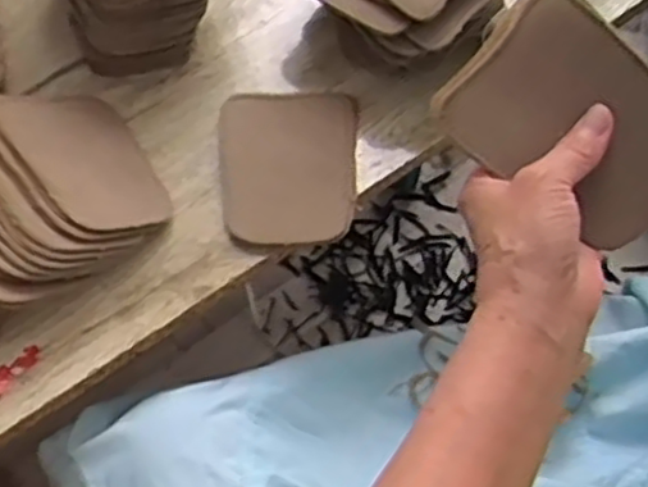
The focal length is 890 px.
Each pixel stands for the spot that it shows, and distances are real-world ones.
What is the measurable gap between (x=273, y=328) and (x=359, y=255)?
152mm

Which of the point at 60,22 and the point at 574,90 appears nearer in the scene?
the point at 574,90

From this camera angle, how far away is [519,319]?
389 millimetres

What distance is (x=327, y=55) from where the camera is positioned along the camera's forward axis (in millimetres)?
675

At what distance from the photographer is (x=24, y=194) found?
54.9 cm

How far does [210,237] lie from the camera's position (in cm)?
59.1

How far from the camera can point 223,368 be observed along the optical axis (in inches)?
44.20

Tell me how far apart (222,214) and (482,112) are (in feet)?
0.717

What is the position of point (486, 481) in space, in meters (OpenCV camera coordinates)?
(0.067, 0.099, 0.366)

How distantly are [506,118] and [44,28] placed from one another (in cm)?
40.5

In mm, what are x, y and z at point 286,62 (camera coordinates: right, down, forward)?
(-29, -140, 689)

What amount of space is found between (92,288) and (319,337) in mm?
577

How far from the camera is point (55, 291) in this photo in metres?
0.547

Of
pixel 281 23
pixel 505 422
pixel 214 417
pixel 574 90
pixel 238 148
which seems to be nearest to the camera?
pixel 505 422

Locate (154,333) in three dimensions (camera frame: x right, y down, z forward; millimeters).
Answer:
(-109, 58, 570)

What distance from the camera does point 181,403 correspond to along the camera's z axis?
570mm

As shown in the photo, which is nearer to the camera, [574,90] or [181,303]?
[574,90]

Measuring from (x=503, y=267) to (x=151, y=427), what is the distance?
10.40 inches

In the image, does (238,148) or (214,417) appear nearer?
(214,417)

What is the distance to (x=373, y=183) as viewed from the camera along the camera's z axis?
2.028 ft

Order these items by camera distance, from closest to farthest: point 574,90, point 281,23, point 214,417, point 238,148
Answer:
point 574,90, point 214,417, point 238,148, point 281,23

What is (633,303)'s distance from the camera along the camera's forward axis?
72.1 cm
